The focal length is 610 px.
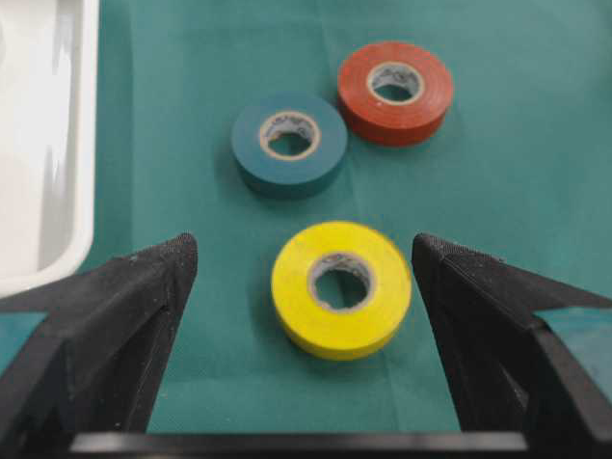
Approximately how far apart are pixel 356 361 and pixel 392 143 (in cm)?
14.4

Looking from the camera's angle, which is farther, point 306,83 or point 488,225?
point 306,83

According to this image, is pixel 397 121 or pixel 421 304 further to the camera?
pixel 397 121

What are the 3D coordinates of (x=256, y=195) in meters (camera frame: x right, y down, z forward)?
(-0.030, -0.021, 0.373)

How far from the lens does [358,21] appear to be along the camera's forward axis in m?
0.449

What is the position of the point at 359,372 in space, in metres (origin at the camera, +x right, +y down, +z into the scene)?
(0.028, 0.075, 0.321)

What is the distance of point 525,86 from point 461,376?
13.30 inches

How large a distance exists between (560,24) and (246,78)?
237 mm

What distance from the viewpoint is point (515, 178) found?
38.3cm

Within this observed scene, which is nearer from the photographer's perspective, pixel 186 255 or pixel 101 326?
pixel 101 326

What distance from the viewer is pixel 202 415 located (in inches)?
12.12

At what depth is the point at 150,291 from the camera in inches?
5.00

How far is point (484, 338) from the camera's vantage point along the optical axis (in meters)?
0.121

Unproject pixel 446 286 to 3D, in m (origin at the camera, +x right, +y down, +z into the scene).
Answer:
(0.032, 0.013, 0.140)

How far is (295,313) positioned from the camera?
317mm

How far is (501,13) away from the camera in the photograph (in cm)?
45.8

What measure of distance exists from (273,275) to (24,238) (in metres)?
0.149

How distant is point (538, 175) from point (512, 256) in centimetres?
6.3

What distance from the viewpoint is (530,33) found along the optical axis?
44.9 cm

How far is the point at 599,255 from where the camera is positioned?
0.358 meters

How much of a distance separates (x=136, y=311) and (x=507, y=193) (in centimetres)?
30.5

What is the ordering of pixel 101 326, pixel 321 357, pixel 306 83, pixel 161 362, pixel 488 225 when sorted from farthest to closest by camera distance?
pixel 306 83, pixel 488 225, pixel 321 357, pixel 161 362, pixel 101 326

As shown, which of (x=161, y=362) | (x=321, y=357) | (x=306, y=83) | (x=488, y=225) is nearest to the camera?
(x=161, y=362)
